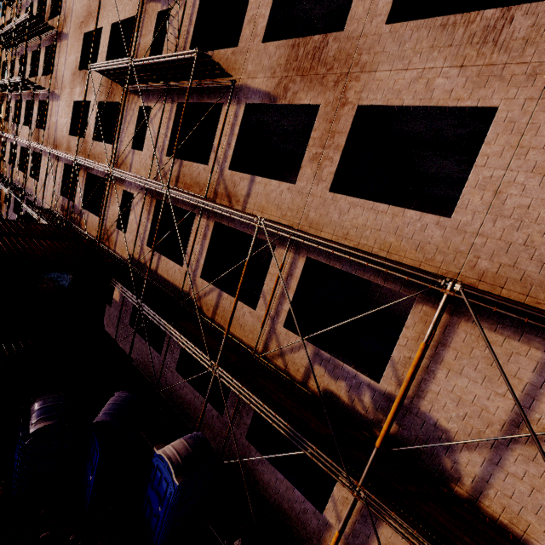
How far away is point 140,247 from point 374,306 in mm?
14414

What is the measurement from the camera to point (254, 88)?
8.83 meters

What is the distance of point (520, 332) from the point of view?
16.4ft

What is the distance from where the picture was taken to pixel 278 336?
8.10m

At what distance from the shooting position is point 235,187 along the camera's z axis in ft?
30.3

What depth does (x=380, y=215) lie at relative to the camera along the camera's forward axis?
646 cm

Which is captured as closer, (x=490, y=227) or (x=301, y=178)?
(x=490, y=227)

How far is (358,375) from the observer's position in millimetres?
6688

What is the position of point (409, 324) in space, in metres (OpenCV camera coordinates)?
(3.04, 1.17, 6.06)

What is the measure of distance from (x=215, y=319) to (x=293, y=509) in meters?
6.00

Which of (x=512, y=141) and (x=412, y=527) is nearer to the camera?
(x=412, y=527)

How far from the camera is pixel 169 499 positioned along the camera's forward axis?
637 cm

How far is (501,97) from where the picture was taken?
17.1 feet

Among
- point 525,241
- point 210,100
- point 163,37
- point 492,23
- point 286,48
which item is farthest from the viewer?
point 163,37

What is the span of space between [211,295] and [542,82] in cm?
957

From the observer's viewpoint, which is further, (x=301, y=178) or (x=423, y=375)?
(x=301, y=178)

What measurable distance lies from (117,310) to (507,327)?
49.4 feet

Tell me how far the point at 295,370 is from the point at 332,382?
1.10 meters

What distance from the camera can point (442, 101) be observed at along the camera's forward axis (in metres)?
5.77

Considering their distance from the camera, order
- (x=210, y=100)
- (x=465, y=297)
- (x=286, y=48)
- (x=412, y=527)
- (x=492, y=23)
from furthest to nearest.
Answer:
(x=210, y=100), (x=286, y=48), (x=492, y=23), (x=412, y=527), (x=465, y=297)

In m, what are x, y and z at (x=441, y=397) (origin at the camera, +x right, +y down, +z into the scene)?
(3.52, 2.60, 5.68)

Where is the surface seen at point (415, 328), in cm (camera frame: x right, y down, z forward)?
(314, 123, 599)

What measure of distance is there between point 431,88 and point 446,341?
17.8ft
